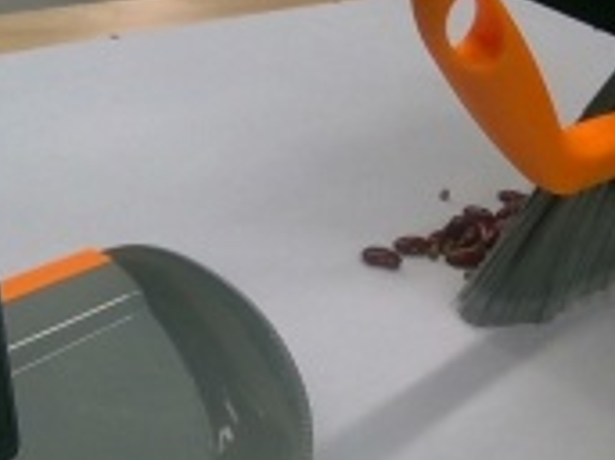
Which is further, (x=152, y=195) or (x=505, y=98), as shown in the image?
(x=152, y=195)

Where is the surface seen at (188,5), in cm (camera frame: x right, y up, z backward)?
(-8.7, 16.5, -59.1)

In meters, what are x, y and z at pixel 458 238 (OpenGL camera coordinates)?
(0.067, -0.004, -0.345)

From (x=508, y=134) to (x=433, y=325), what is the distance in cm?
8.3

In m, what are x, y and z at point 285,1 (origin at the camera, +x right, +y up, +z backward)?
(-0.017, 0.181, -0.640)

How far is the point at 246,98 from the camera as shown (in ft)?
1.427

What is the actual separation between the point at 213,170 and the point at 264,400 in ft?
0.553

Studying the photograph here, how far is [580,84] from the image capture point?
1.799 ft

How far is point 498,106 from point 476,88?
10mm

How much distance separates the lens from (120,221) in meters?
0.315

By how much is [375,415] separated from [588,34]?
509 millimetres

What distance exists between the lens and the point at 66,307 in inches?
10.36

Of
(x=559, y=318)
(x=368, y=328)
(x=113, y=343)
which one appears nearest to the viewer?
(x=113, y=343)

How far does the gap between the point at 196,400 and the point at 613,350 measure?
0.165m

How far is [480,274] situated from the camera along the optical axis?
298 millimetres

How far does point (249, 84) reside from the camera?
0.452 metres

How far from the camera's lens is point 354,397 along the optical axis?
25.4 centimetres

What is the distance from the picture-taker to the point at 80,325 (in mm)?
256

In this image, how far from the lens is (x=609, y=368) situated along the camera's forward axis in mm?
289

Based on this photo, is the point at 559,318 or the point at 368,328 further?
the point at 559,318

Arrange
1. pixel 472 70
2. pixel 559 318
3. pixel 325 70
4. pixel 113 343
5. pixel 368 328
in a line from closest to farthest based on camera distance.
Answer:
1. pixel 472 70
2. pixel 113 343
3. pixel 368 328
4. pixel 559 318
5. pixel 325 70

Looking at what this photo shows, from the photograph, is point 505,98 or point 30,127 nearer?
point 505,98

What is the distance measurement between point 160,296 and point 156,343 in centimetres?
1.8
